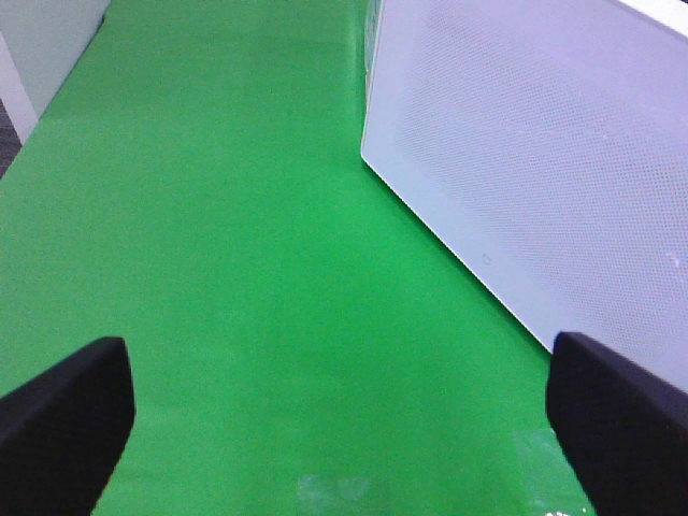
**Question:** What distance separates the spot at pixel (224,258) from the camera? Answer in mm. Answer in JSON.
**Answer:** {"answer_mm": 451}

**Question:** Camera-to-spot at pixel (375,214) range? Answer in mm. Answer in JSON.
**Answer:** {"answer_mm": 497}

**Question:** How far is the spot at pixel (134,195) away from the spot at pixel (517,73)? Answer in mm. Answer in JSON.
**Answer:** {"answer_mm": 347}

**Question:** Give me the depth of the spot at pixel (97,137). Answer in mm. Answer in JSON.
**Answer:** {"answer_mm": 545}

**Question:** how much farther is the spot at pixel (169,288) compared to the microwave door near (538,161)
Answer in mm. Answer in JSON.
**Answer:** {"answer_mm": 82}

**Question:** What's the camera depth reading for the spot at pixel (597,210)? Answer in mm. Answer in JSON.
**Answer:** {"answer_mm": 321}

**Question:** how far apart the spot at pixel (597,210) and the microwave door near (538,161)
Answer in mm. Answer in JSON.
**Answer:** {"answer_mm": 48}

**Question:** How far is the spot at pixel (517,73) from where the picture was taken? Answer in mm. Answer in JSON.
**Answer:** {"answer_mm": 334}

